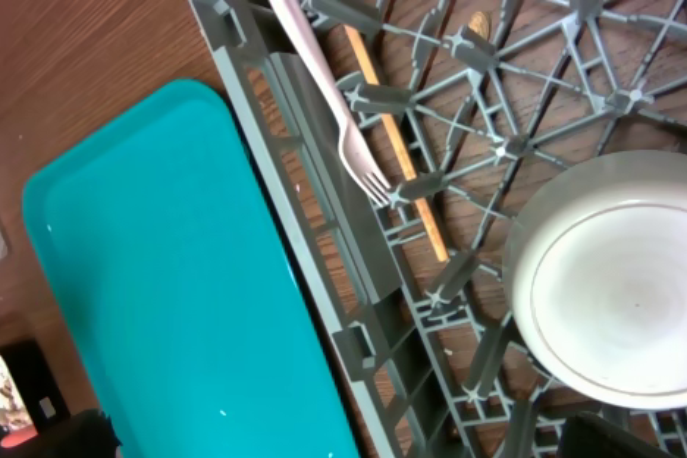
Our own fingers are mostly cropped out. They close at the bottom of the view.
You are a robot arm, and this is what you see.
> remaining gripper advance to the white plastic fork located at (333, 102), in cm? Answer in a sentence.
The gripper's remaining advance to be level with the white plastic fork located at (333, 102) is 23.5 cm.
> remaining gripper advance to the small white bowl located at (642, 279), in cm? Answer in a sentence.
The gripper's remaining advance to be level with the small white bowl located at (642, 279) is 9.7 cm.
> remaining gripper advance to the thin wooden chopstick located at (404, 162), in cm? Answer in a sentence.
The gripper's remaining advance to be level with the thin wooden chopstick located at (404, 162) is 21.4 cm.
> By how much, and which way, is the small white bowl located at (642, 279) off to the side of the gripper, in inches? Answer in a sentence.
The arm's lateral step to align the jaws with the small white bowl located at (642, 279) is 4.8 in right.
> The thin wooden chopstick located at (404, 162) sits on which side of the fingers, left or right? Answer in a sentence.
In the photo, the thin wooden chopstick located at (404, 162) is found to the right of the gripper.
